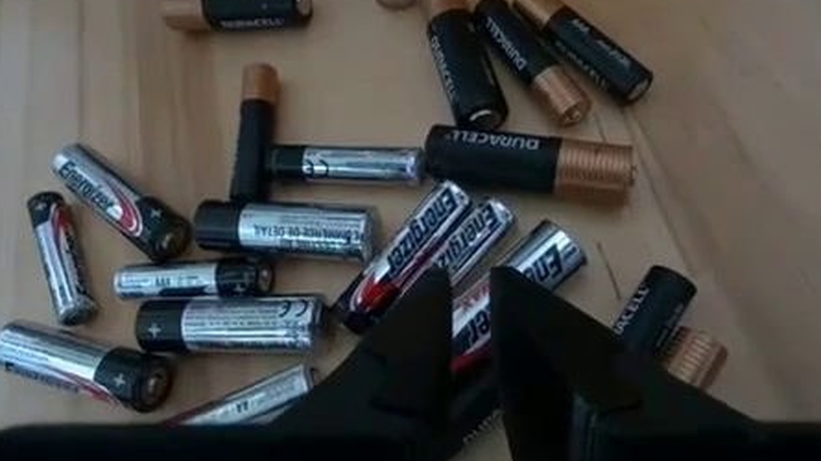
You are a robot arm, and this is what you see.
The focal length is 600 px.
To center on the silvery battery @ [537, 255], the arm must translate right.
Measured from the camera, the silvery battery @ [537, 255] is 13.2 centimeters away.
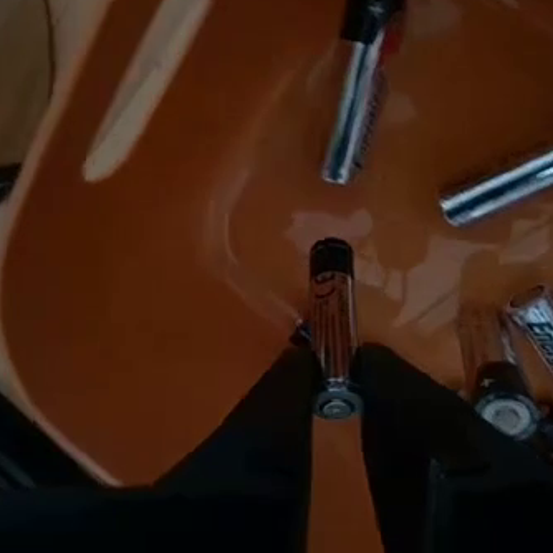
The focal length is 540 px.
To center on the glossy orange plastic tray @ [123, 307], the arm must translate left.
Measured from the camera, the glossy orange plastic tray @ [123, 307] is 14.0 centimeters away.
